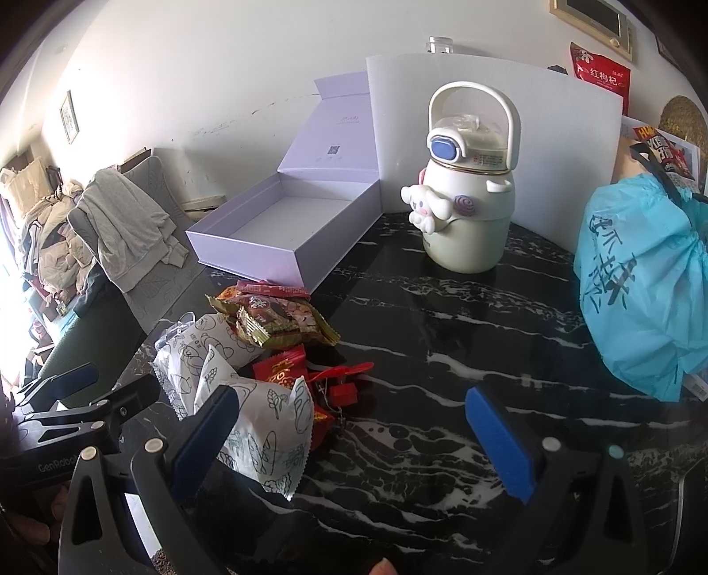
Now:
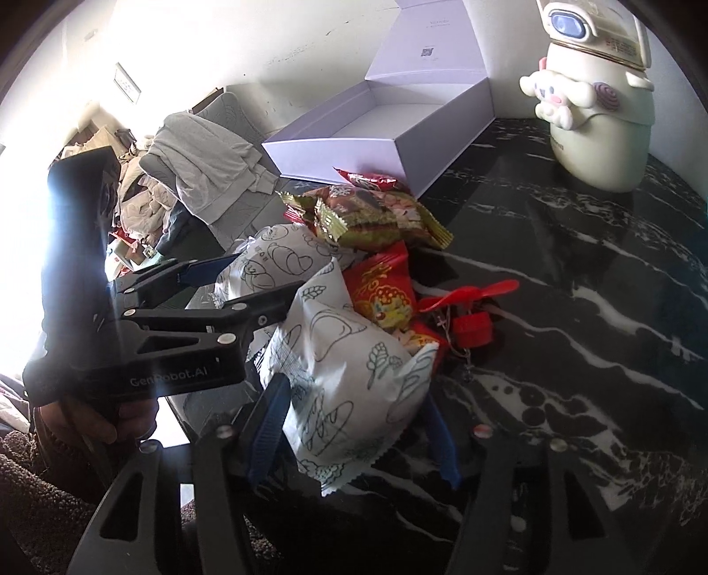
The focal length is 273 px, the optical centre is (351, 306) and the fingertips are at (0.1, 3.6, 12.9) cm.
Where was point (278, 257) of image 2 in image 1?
[208, 346]
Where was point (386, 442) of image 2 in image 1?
[298, 467]
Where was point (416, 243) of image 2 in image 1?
[312, 342]
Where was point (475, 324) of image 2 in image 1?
[344, 391]
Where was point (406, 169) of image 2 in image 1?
[302, 274]
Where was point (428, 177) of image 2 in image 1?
[319, 276]
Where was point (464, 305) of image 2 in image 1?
[340, 377]
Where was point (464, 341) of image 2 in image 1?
[337, 402]
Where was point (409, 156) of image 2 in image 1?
[305, 262]
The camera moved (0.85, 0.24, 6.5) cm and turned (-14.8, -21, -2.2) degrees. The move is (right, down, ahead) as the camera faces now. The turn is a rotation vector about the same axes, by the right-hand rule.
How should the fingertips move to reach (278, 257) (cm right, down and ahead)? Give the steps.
In image 1: (208, 346)
Lens distortion: too large to triangulate
Estimated depth ≈ 16.1 cm
Right of the camera ≈ -4.5 cm
Down from the camera ≈ -3.0 cm
From the fingertips = (right, down, depth) − fingertips = (-4.5, -3.0, 16.1) − (0.1, 3.6, 12.9) = (-4.6, -6.6, 3.2) cm
Between the fingers? no
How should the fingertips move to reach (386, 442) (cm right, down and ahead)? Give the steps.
In image 1: (298, 467)
Lens distortion: too large to triangulate
Estimated depth ≈ 10.1 cm
Right of the camera ≈ 1.4 cm
Down from the camera ≈ 5.5 cm
From the fingertips = (right, down, depth) − fingertips = (1.4, 5.5, 10.1) − (0.1, 3.6, 12.9) = (1.3, 1.9, -2.8) cm
Between the fingers? maybe
